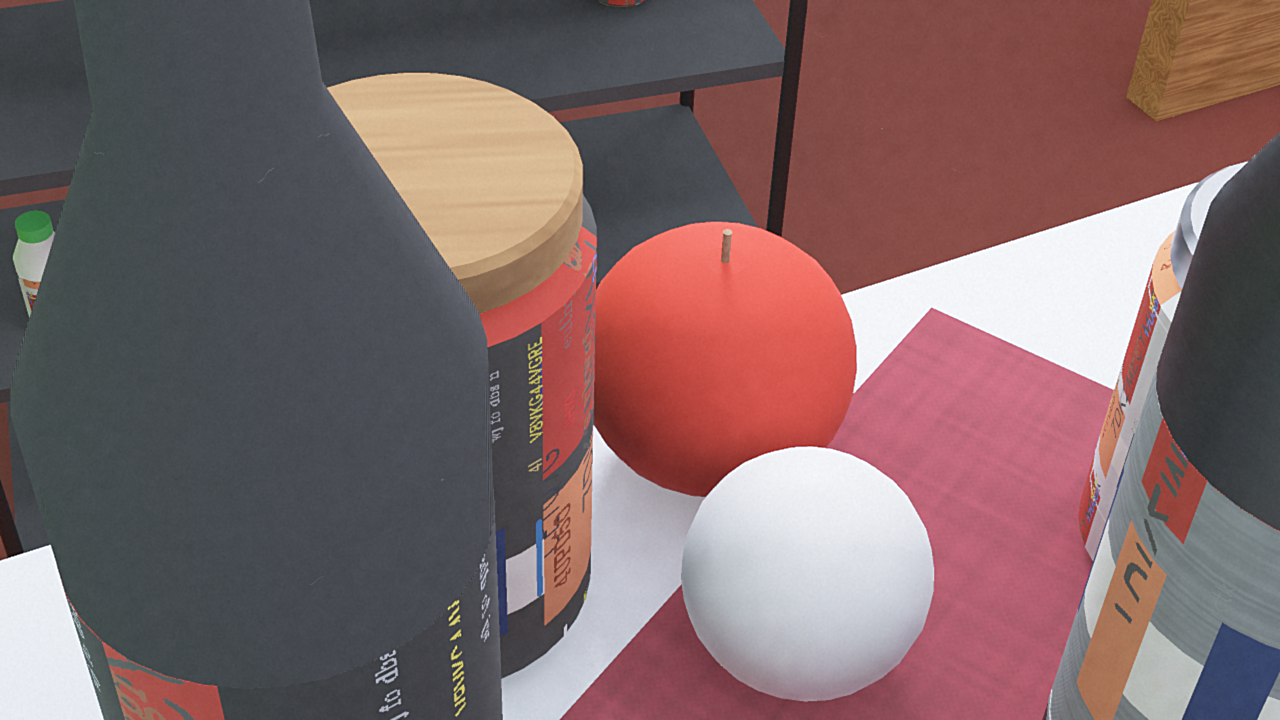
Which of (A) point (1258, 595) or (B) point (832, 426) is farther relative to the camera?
(B) point (832, 426)

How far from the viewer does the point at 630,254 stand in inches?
19.45

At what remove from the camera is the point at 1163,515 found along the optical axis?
13.07 inches

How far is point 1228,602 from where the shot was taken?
325 mm

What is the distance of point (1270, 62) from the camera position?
2.335 meters

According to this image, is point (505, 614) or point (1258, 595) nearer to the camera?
point (1258, 595)

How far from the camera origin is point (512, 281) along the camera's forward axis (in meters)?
0.371

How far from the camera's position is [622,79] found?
1524 mm

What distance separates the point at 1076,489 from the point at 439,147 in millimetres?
235

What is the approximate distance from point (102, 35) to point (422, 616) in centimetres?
10.9

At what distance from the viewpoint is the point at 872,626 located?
421mm

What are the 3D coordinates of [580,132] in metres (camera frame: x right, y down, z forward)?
(-0.064, -0.243, 1.843)

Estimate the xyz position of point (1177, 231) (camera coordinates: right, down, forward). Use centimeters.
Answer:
(13.4, -3.2, 43.1)

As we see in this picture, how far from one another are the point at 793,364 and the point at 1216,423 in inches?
6.64

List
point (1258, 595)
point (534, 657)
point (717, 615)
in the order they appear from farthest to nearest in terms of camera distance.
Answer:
point (534, 657)
point (717, 615)
point (1258, 595)

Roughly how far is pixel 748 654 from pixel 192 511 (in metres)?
0.206

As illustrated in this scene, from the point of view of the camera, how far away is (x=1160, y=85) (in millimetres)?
2273

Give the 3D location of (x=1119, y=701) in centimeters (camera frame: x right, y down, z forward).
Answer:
(10.1, 7.2, 36.4)

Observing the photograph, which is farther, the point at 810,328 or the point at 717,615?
the point at 810,328

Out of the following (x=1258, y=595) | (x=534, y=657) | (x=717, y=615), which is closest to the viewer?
(x=1258, y=595)

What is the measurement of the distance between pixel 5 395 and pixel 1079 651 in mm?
1334

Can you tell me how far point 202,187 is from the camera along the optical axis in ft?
0.767

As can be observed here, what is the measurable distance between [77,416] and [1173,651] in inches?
8.46
